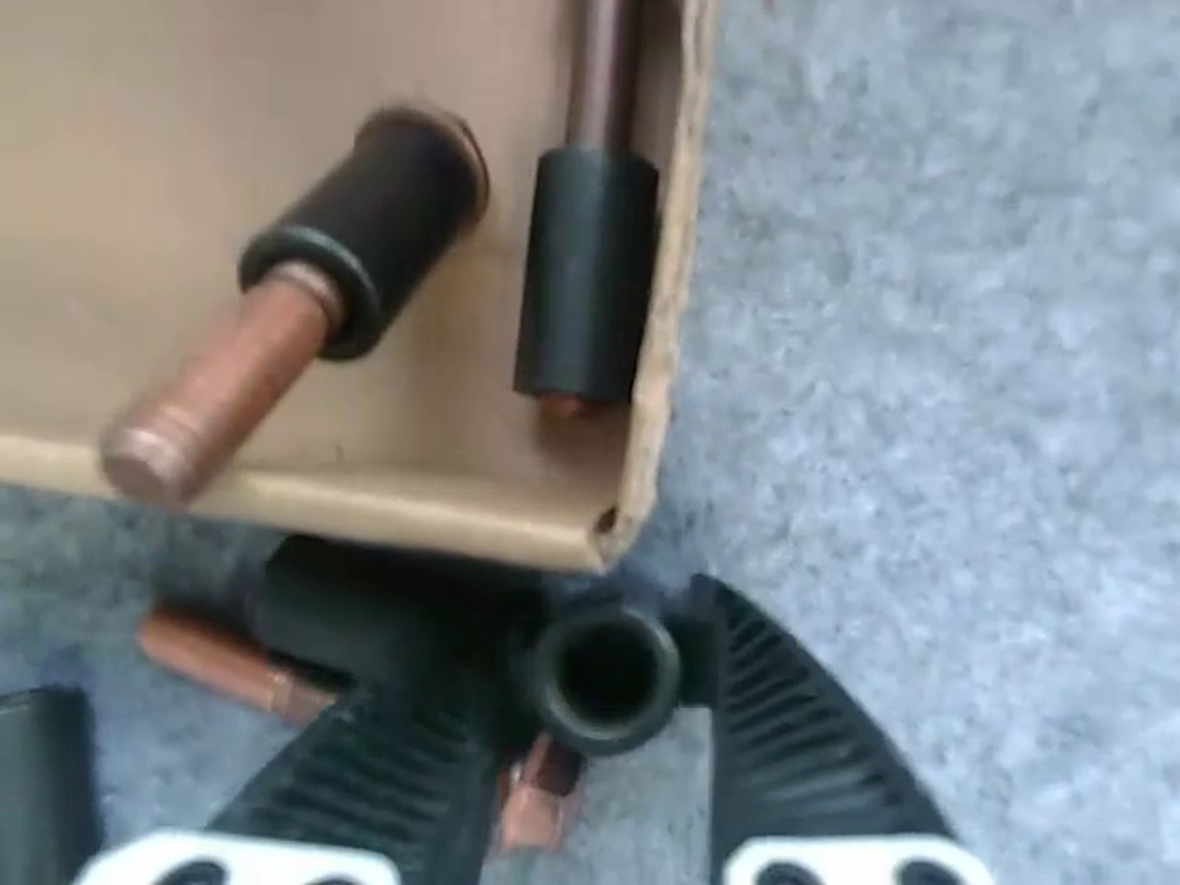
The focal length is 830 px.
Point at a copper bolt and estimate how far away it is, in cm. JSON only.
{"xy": [174, 441], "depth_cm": 7.6}
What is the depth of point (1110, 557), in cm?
12.0
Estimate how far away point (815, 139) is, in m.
0.128
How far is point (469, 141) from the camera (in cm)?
12.3
